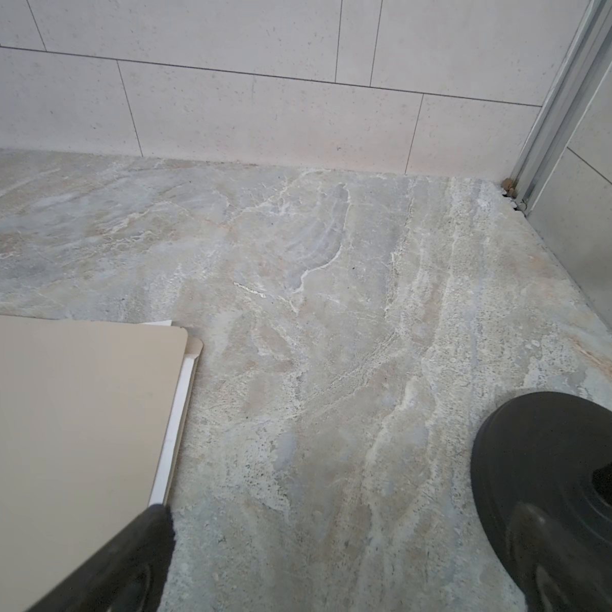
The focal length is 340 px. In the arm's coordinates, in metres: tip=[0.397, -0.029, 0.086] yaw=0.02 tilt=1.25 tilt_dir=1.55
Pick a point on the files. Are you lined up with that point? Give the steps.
Files: at (178, 413)
Spot straight below the gripper: (320, 580)
Error right in the picture ≈ -0.080 m
Error up in the picture ≈ 0.071 m
Picture right, in the arm's axes = (cos(yaw), sin(yaw)) = (cos(0.02), sin(0.02)) = (1.000, 0.020)
Picture up, in the arm's axes = (-sin(yaw), cos(yaw)) = (-0.020, 1.000)
Move = error right · picture right + error up · picture up = -0.080 · (1.000, 0.020) + 0.071 · (-0.020, 1.000) = (-0.081, 0.069) m
Goal = tip + move = (0.397, -0.029) + (-0.081, 0.069) = (0.316, 0.040) m
Length of the move = √((-0.081)² + 0.069²) = 0.106 m
Lined up (within 0.02 m)? 0.106 ≥ 0.02, so no
